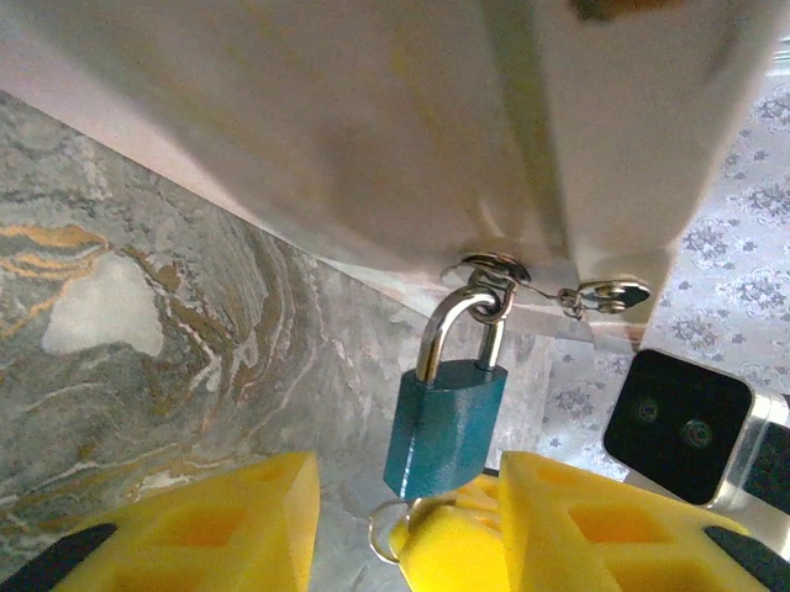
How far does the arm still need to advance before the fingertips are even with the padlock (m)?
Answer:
Roughly 0.006 metres ahead of the tips.
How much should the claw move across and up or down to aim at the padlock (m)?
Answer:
Translate 0.008 metres to the right and 0.014 metres up.
